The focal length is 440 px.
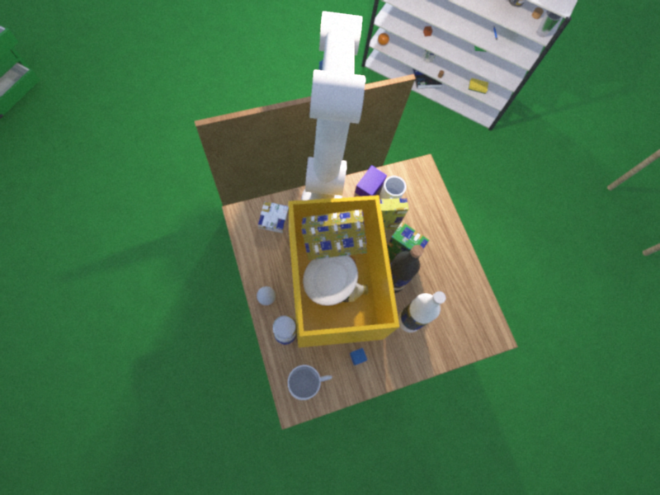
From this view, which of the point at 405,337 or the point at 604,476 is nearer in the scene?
the point at 405,337

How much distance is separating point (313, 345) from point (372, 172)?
60.4cm

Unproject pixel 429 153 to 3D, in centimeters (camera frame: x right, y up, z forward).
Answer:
(52.5, 49.9, 234.7)

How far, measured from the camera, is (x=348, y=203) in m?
1.282

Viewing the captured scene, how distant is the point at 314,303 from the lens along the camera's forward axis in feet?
4.523

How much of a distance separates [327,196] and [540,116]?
172.8 centimetres

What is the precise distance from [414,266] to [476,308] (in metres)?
0.344

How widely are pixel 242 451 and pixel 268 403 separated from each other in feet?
0.680

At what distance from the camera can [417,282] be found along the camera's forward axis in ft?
4.698

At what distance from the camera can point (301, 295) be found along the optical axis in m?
1.383

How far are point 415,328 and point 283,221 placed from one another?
53.1 cm

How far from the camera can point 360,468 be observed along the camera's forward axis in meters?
1.802

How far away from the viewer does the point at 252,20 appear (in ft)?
8.398

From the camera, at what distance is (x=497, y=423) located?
190.4 centimetres

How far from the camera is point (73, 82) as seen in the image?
91.33 inches

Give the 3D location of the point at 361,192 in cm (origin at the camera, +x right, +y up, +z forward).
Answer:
(10.7, 18.5, 149.6)

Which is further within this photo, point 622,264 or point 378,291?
point 622,264

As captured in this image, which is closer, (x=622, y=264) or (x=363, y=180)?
(x=363, y=180)

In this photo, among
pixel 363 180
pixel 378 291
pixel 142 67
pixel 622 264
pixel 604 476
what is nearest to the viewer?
pixel 378 291

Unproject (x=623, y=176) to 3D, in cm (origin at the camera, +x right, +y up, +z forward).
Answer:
(148.5, 35.7, 225.0)

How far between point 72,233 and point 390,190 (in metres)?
1.488

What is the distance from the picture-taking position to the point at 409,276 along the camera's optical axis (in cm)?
123.9

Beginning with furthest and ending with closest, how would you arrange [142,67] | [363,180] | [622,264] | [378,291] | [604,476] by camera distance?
[142,67] > [622,264] > [604,476] > [363,180] > [378,291]
